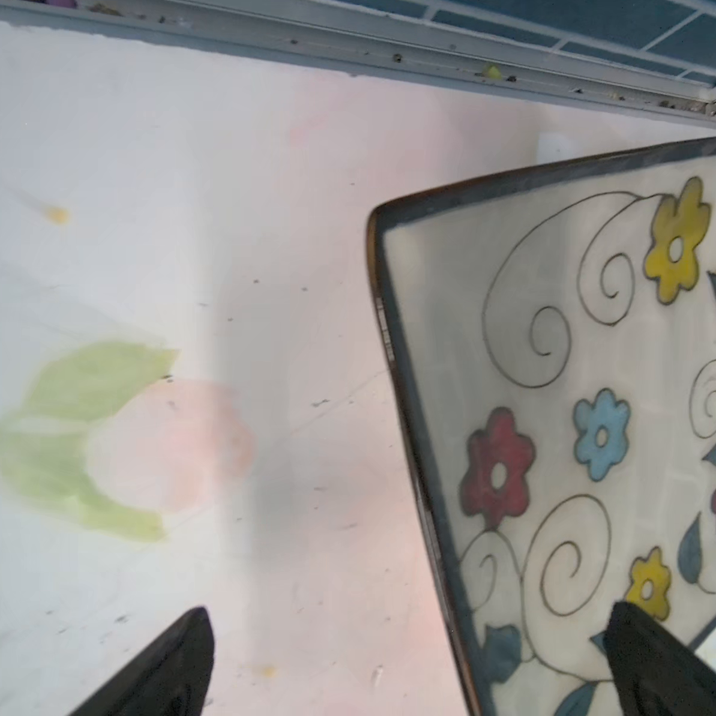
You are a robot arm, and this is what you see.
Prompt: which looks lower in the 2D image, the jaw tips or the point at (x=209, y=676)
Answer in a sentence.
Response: In the 2D image, the point at (x=209, y=676) appears lower than the jaw tips.

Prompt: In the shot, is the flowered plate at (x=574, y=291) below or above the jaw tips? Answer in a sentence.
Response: The flowered plate at (x=574, y=291) appears above the jaw tips in the shot.

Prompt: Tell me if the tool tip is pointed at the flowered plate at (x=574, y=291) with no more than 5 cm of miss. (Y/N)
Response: N.

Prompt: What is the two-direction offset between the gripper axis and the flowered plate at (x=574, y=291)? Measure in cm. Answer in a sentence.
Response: You'd move 6.6 cm to the right and 4.9 cm up.

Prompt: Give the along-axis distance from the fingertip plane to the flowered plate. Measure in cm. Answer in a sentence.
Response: It's 9.2 cm.

